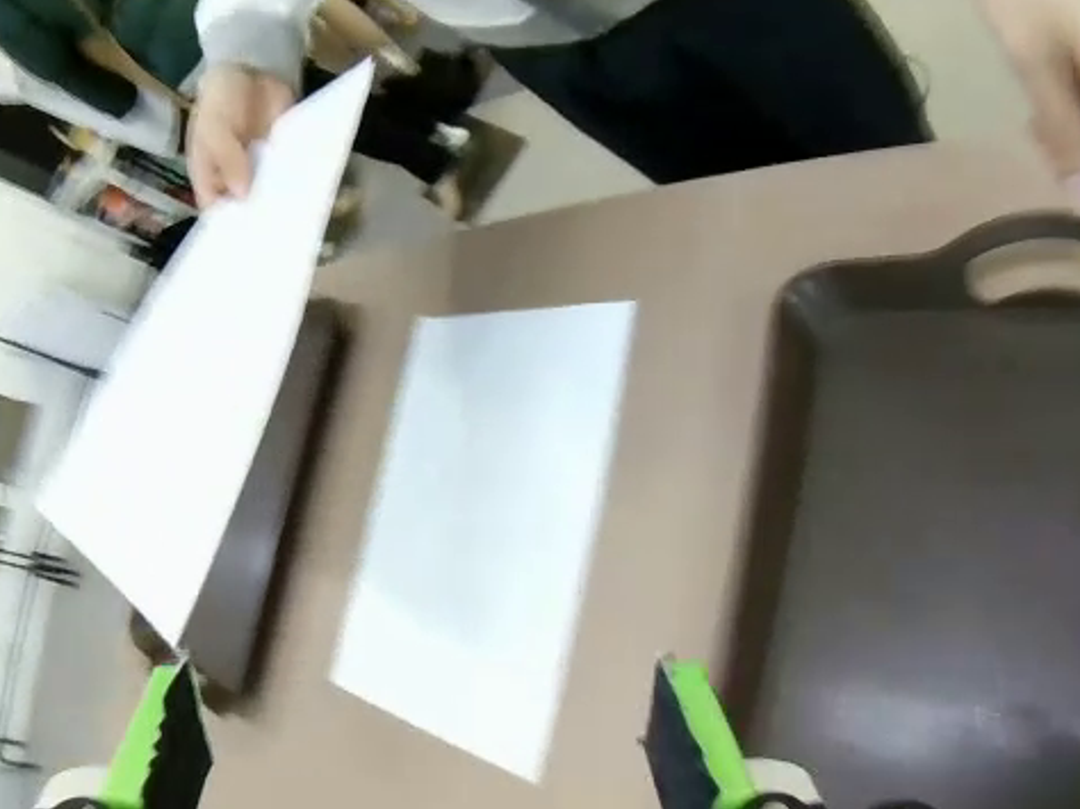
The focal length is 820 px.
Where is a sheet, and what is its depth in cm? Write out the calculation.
Location: (459, 627)
Edges: (434, 733), (536, 310)
Size in the image = sqrt((536 - 434)^2 + (733 - 310)^2) = 435 px
Physical size ≈ 29.5 cm
Distance from the camera = focal length * physical size / size in the image = 820 * 29.5 / 435 = 55.6 cm
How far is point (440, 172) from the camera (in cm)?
218.2
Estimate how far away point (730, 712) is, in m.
0.350
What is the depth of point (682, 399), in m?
0.448
